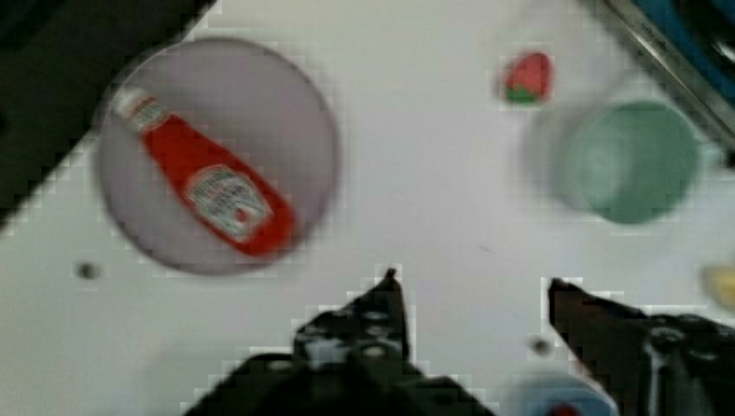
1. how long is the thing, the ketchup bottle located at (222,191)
17.4 cm or so.
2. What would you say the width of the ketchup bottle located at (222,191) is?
roughly 5.0 cm
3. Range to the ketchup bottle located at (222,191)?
About 42.0 cm from the camera.
